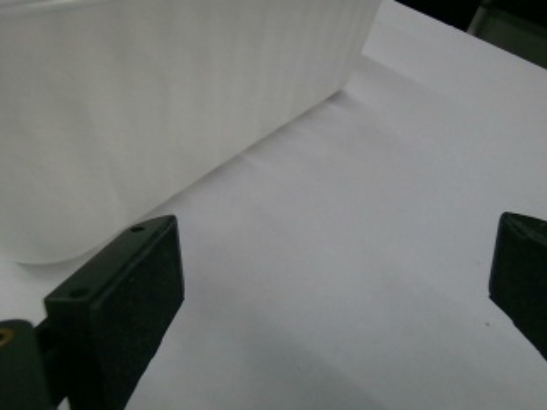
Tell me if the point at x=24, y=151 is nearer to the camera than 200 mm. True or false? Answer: true
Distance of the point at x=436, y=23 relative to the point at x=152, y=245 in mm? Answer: ~419 mm
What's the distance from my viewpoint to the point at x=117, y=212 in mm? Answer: ~150 mm
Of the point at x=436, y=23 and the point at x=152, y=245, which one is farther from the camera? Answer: the point at x=436, y=23
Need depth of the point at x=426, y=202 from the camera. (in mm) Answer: ~204 mm
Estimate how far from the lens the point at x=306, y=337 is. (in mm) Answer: ~144 mm
